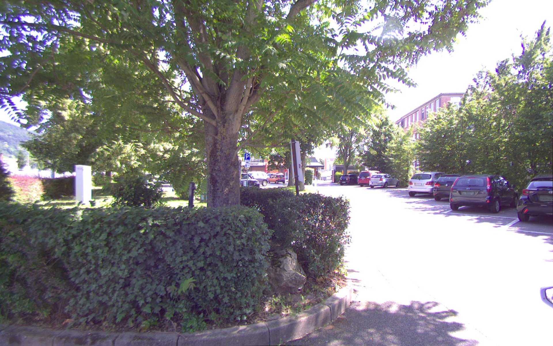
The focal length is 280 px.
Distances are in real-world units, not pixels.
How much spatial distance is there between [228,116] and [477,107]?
15.6 m

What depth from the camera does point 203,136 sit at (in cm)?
473

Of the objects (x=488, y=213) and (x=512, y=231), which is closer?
(x=512, y=231)

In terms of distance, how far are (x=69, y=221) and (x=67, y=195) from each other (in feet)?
29.7

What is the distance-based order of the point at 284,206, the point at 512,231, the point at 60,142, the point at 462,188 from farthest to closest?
the point at 60,142
the point at 462,188
the point at 512,231
the point at 284,206

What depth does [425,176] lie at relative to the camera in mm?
18166

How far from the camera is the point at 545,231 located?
7.29m

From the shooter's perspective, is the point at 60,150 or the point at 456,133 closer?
the point at 60,150

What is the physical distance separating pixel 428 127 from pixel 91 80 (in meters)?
22.2

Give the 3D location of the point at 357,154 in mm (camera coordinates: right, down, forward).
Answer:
(12977, -3161, 46597)

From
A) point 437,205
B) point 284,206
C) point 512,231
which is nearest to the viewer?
point 284,206

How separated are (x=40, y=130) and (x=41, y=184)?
290 centimetres

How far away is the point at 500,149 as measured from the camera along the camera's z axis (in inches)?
562

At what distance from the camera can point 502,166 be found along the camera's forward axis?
1511 centimetres

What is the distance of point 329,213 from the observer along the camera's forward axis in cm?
382

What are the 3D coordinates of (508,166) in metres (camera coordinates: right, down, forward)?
(11.77, -0.43, 14.50)

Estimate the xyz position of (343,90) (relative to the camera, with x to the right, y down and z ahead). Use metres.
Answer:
(0.64, -0.80, 2.78)

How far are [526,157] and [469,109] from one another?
207 inches

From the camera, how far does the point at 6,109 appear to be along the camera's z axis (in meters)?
3.58

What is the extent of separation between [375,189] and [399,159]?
751 cm

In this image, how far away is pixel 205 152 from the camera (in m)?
4.68

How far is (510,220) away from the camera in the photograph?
29.4 feet

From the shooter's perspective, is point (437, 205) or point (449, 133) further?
point (449, 133)
